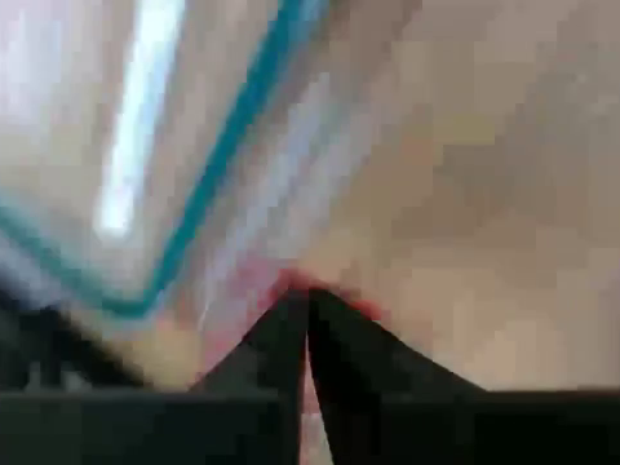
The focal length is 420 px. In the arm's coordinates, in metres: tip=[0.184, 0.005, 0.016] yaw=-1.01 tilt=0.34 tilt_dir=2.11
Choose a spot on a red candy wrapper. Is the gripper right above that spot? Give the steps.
Red candy wrapper: pixel (291, 277)
Where the gripper would land: (333, 265)
Gap right in the image: about -0.015 m
Gap up in the image: about -0.006 m
Image right, in the arm's axes = (cos(yaw), sin(yaw)) = (cos(-1.01), sin(-1.01)) = (0.532, -0.847)
Image up, in the arm's axes = (-sin(yaw), cos(yaw)) = (0.847, 0.532)
Move = gap right * image right + gap up * image up = -0.015 * (0.532, -0.847) + (-0.006) * (0.847, 0.532) = (-0.013, 0.010) m
Target = tip + move = (0.184, 0.005) + (-0.013, 0.010) = (0.171, 0.015) m
Distance to move = sqrt((-0.013)^2 + 0.010^2) = 0.016 m
Lined up (within 0.02 m)? 0.016 < 0.02, so yes
